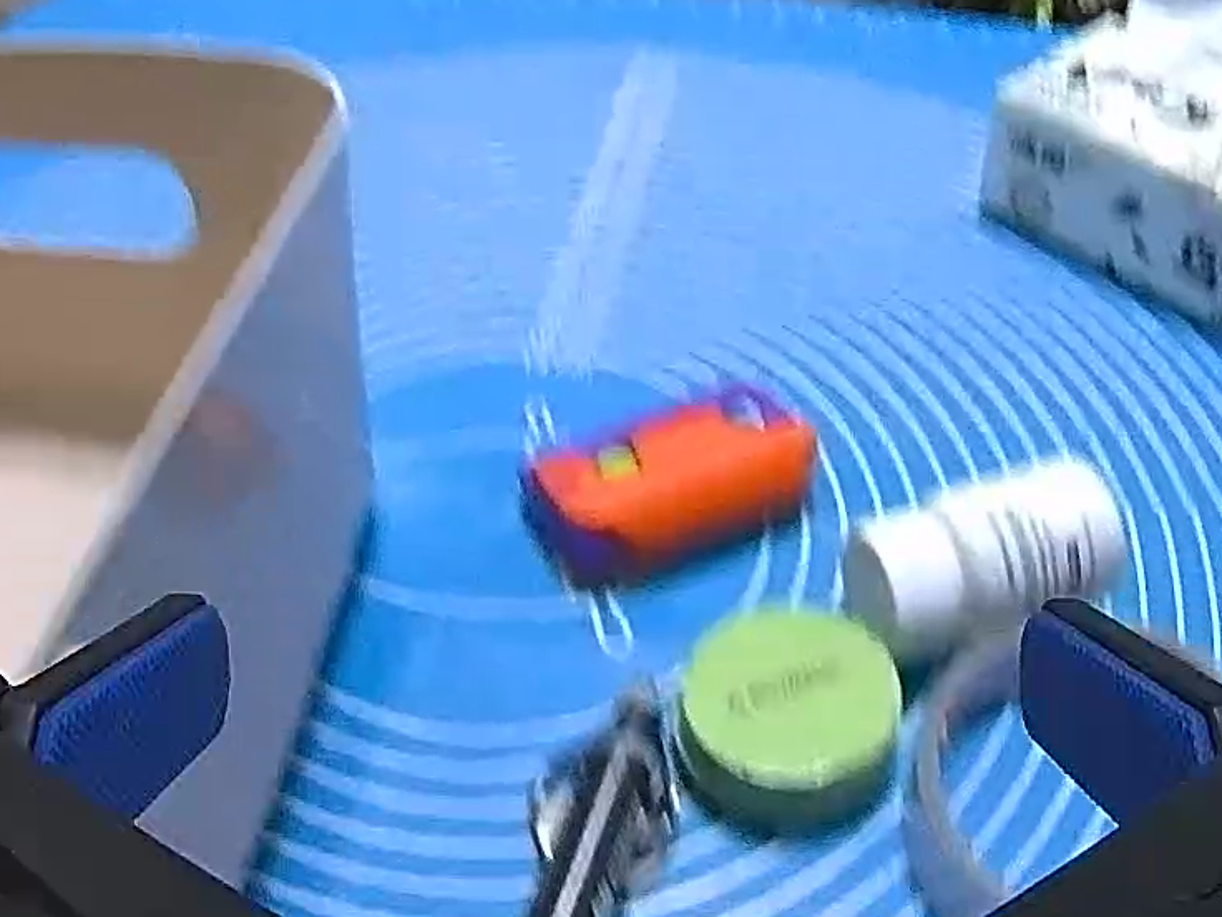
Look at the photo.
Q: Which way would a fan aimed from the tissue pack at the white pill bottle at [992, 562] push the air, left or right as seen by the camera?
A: Left.
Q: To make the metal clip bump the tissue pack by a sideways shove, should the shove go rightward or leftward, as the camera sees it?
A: Rightward.
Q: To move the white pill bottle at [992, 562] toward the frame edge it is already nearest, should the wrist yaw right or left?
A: Left.
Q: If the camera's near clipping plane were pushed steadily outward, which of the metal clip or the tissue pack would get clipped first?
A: The metal clip.
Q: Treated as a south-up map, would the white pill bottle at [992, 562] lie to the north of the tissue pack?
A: Yes.
